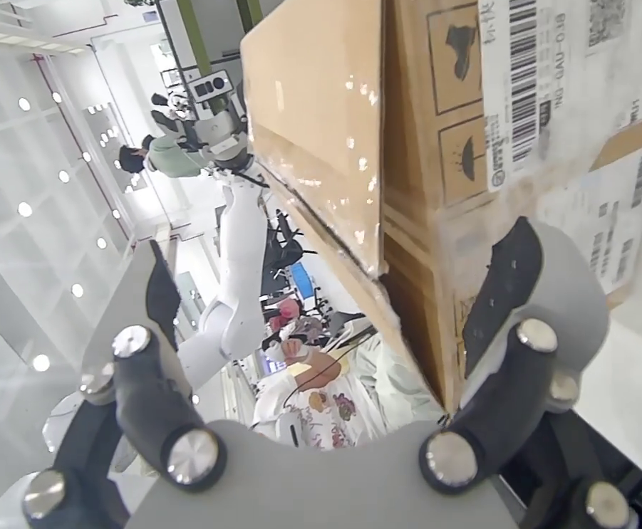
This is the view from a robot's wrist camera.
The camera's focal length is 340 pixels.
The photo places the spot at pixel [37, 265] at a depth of 5.01 m.
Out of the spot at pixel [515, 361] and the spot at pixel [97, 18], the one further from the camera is the spot at pixel [97, 18].
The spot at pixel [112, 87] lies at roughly 5.62 m from the camera.
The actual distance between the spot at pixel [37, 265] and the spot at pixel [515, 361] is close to 6.49 m.
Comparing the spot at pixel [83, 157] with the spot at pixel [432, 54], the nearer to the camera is the spot at pixel [432, 54].
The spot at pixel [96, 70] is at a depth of 5.61 m.
